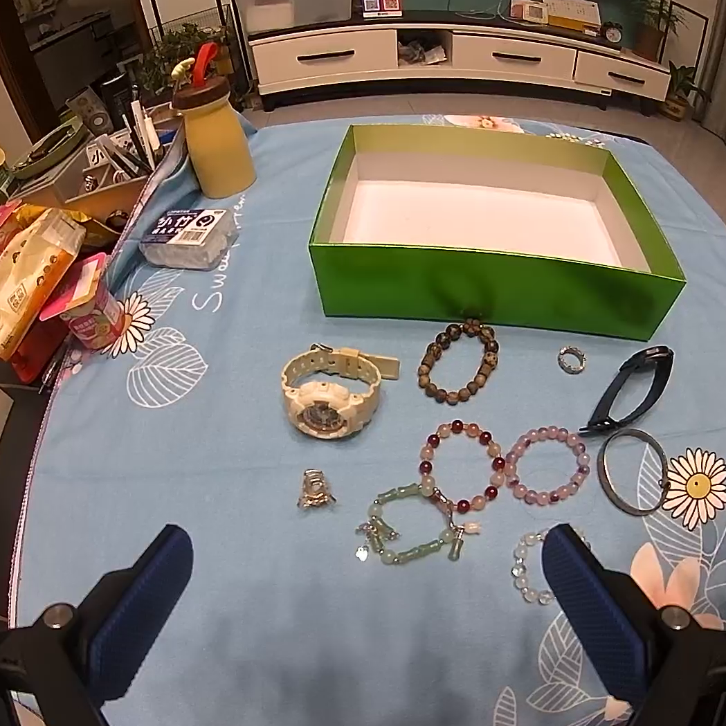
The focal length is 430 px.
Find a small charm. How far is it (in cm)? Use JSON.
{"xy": [317, 493], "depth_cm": 25.6}
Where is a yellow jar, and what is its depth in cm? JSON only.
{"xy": [217, 146], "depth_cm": 38.6}
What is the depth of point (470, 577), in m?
0.230
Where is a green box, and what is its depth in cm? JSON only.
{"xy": [421, 208], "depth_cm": 39.2}
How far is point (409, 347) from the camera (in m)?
0.312
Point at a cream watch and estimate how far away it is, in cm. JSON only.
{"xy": [321, 408], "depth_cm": 25.8}
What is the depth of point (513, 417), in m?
0.278
